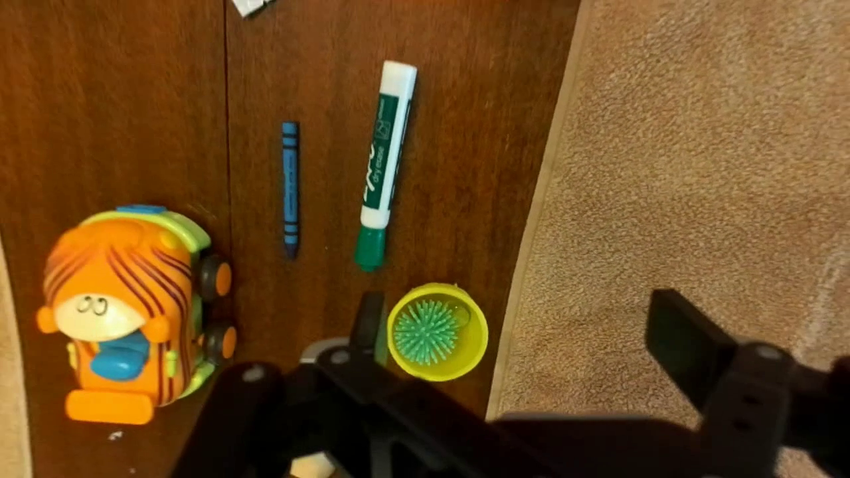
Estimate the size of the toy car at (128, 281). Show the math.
Real span ~ 11.9 cm
Endpoints: (106, 211), (168, 403)
Apparent span = sqrt((168 - 106)**2 + (403 - 211)**2) = 202 px
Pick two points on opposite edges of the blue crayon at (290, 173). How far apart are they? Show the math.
Real span ~ 8.5 cm
Endpoints: (290, 121), (290, 258)
Apparent span = 258 - 121 = 137 px
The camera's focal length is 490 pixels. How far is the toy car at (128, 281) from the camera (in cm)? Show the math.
Depth = focal length * real span / apparent span = 490 * 11.9 / 202 = 28.9 cm
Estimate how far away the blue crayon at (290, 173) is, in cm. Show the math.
Depth = focal length * real span / apparent span = 490 * 8.5 / 137 = 30.4 cm
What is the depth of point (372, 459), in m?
0.10
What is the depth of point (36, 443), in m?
0.36
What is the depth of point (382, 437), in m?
0.09
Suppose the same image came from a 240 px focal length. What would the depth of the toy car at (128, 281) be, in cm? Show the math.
Depth = focal length * real span / apparent span = 240 * 11.9 / 202 = 14.1 cm
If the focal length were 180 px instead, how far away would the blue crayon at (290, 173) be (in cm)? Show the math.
Depth = focal length * real span / apparent span = 180 * 8.5 / 137 = 11.2 cm
